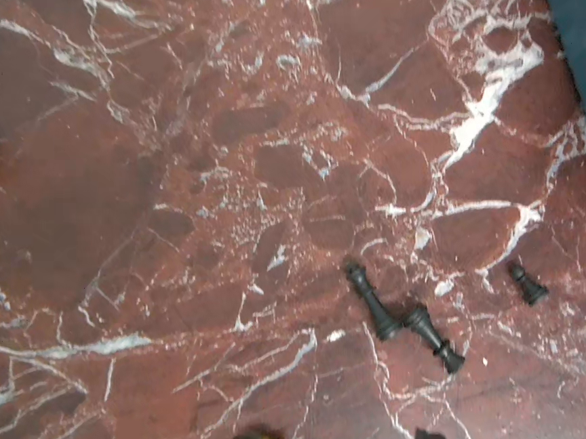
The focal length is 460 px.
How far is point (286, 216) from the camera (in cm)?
29.4
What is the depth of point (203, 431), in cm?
26.4
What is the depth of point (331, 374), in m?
0.274
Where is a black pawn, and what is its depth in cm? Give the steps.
Pixel: (420, 322)
Endpoints: (410, 312), (461, 366)
Apparent size = sqrt((461 - 410)^2 + (366 - 312)^2) = 74 px
Actual size: about 4.2 cm
Distance from the camera = focal length * actual size / apparent size = 460 * 4.2 / 74 = 26.1 cm
